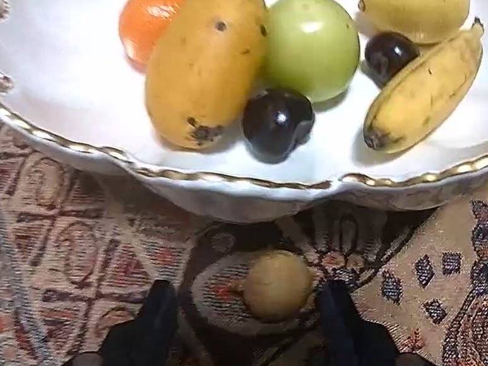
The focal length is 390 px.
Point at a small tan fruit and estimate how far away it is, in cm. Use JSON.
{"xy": [276, 284], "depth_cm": 11.7}
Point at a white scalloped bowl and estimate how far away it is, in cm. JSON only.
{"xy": [50, 59], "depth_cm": 15.0}
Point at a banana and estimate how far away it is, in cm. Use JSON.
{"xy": [427, 90], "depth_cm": 13.4}
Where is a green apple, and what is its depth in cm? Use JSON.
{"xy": [313, 46], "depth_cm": 14.4}
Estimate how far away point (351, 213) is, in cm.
14.9
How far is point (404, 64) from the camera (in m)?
0.16
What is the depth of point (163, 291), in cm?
11.0
